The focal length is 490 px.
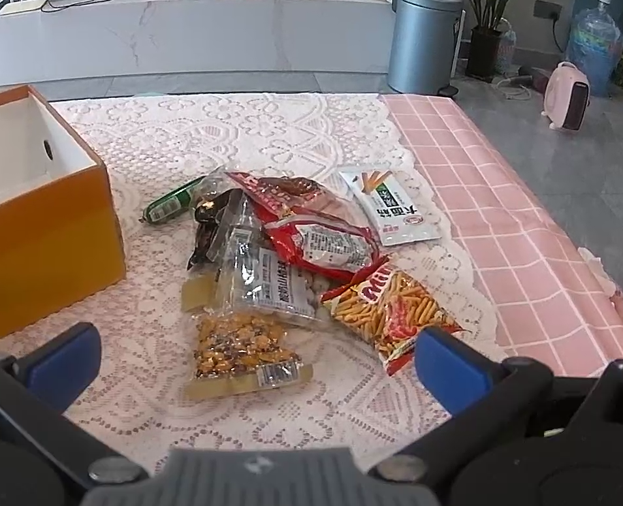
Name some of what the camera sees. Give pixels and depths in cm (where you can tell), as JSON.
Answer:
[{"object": "white packet", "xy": [392, 204], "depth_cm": 48.8}, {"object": "grey bin", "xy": [424, 37], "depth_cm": 155.3}, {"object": "clear nut pack", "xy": [241, 348]}, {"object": "red bag", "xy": [320, 230], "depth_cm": 38.9}, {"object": "orange stick-snack bag", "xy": [392, 302], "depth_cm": 35.6}, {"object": "pink checked cloth", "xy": [496, 197], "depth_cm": 53.4}]

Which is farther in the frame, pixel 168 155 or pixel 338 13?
pixel 338 13

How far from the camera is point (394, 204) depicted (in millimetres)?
488

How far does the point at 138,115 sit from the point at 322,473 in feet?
2.10

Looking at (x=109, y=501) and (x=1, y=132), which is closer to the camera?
(x=109, y=501)

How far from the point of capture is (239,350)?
341 millimetres

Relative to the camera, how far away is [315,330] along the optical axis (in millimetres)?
377

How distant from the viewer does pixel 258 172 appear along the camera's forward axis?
1.741ft

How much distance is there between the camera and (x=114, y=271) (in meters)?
0.38

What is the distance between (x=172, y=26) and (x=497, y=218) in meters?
1.50

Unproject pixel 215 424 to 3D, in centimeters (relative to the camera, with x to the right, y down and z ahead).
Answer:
(-6.2, 11.6, 31.2)

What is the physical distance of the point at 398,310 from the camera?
0.35 meters

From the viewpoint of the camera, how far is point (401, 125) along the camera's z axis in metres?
0.65

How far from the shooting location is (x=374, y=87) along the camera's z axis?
172.5cm

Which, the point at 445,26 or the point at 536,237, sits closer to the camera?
the point at 536,237

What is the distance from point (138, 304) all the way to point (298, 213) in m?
0.15

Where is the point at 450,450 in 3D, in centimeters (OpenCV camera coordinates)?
(2.1, 2.9, 6.6)

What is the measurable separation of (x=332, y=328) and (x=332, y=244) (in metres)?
0.07
